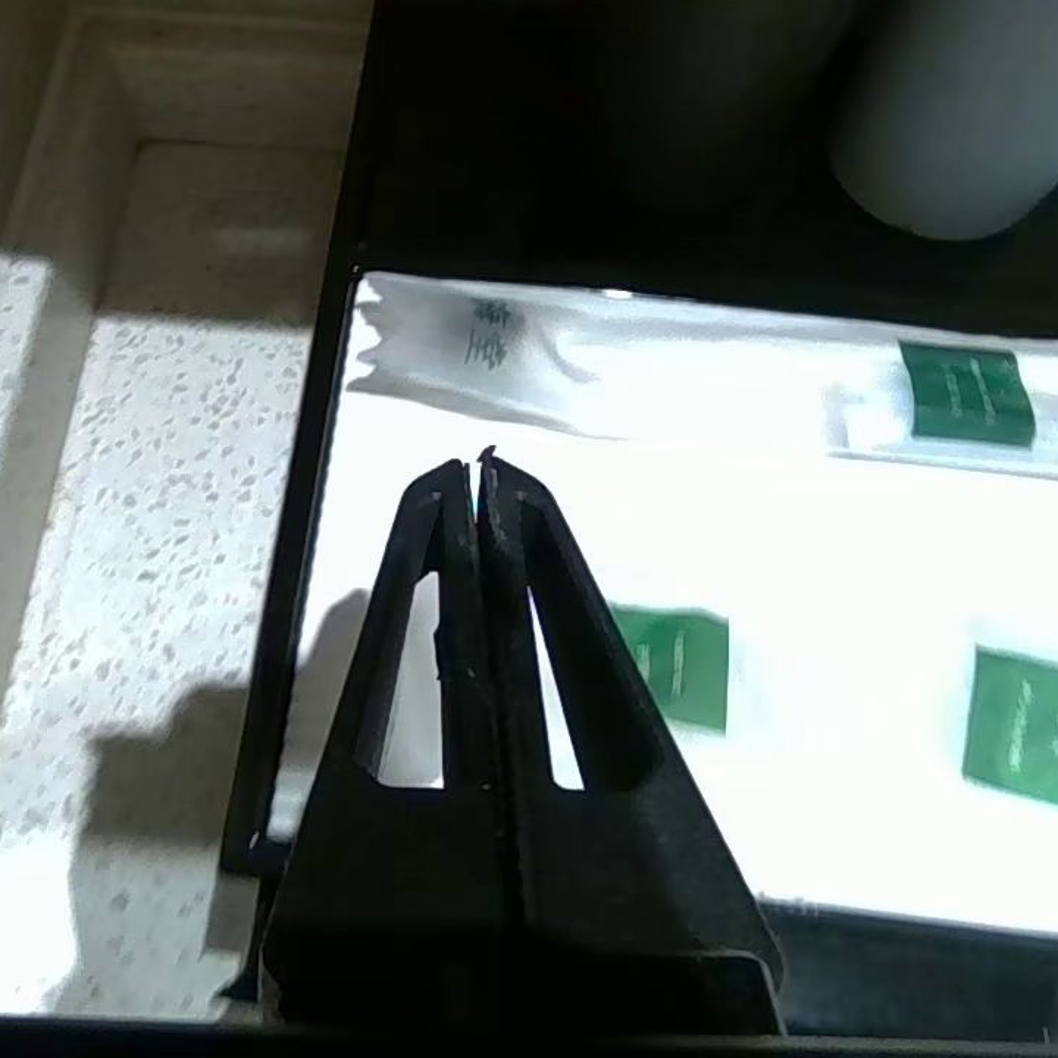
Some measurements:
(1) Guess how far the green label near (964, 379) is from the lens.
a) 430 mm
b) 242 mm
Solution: b
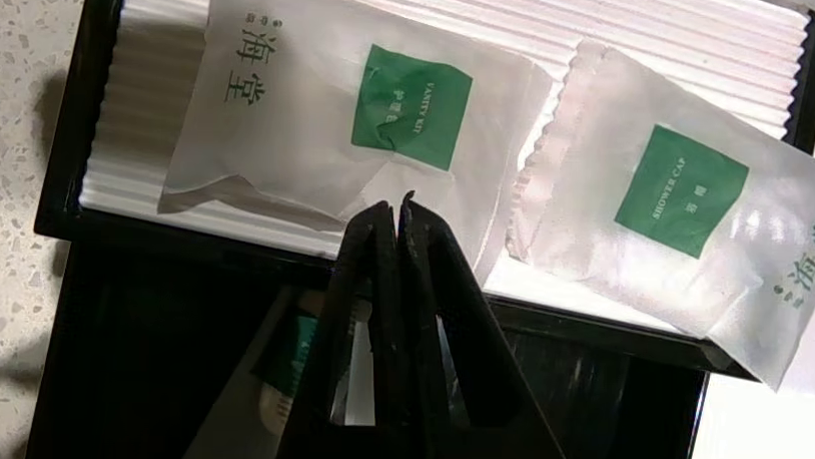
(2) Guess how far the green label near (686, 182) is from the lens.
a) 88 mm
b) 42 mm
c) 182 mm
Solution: c
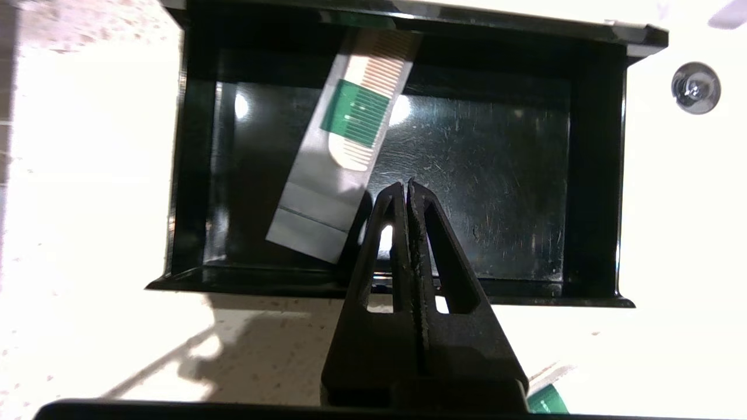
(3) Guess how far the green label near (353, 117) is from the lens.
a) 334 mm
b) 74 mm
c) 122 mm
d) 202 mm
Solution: d
